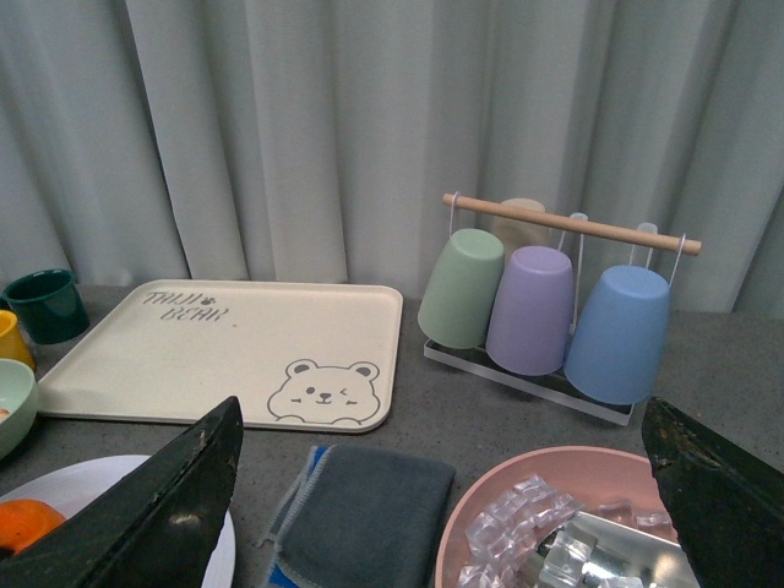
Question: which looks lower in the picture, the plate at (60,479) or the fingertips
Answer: The plate at (60,479)

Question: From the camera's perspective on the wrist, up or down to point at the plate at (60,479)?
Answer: Down

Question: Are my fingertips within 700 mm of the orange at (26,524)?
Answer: Yes

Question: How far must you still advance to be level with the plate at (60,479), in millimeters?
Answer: 203 mm

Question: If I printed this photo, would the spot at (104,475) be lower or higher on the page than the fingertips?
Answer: Lower

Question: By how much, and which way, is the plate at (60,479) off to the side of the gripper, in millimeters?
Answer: Left: 291 mm

